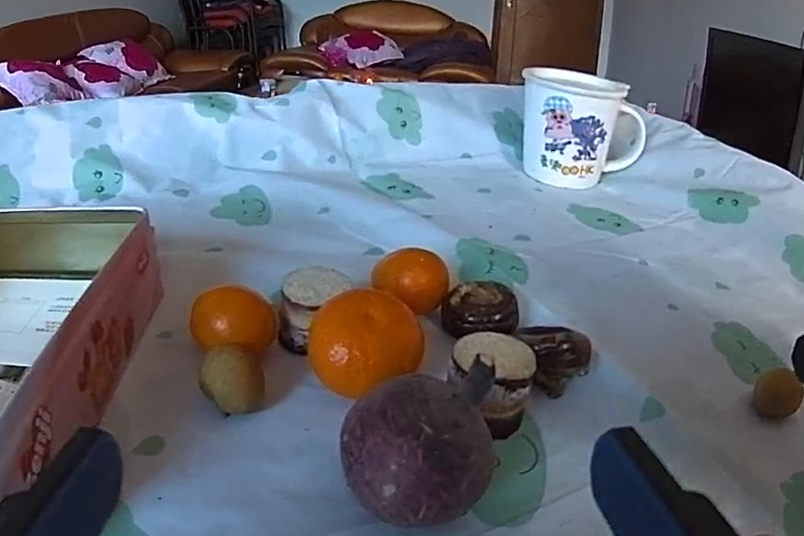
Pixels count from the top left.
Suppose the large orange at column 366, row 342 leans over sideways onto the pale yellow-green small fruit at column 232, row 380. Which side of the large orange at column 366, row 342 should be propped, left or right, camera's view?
Left.
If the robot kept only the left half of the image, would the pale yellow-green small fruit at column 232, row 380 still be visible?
Yes.
